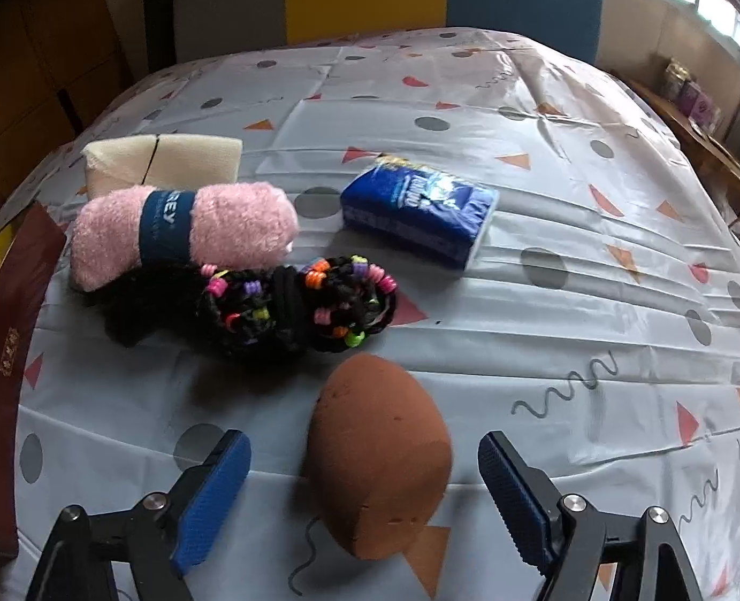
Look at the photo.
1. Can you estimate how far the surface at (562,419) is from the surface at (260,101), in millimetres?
411 millimetres
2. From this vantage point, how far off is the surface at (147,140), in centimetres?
14.8 centimetres
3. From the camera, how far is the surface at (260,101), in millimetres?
322 millimetres
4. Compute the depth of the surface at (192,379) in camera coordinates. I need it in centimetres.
13.4 centimetres
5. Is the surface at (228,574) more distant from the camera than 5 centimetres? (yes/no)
yes
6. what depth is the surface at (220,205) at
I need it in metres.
0.138 metres
